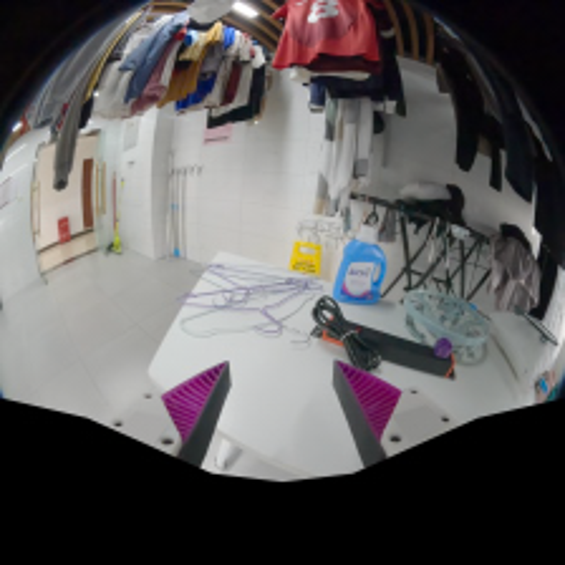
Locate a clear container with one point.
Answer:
(447, 324)

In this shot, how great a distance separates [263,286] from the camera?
686 millimetres

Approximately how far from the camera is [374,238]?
58.3cm

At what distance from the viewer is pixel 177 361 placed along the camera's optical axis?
0.36 m

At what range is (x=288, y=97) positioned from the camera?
1.37 meters

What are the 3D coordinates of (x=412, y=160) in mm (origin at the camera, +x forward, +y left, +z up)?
(1231, -959, 899)

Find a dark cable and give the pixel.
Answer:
[346,329]

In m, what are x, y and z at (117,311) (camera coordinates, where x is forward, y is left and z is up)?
(1.539, 1.476, -0.266)

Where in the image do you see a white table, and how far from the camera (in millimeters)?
(253, 354), 416 millimeters

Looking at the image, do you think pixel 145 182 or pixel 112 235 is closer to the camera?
pixel 145 182

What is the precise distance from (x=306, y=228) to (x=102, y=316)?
6.064 feet

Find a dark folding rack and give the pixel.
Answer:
[430,228]

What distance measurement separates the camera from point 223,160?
1.86 m

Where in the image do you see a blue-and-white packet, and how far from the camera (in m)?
(361, 271), 0.606 m

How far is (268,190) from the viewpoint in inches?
71.87

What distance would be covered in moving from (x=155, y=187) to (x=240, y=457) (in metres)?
2.64

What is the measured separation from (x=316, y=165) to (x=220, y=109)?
2.869 ft

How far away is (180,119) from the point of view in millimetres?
1809

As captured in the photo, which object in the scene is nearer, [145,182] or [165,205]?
[145,182]

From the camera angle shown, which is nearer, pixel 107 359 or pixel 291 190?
pixel 107 359

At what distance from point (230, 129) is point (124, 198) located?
1835 millimetres

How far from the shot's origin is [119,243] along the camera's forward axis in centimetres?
260.7
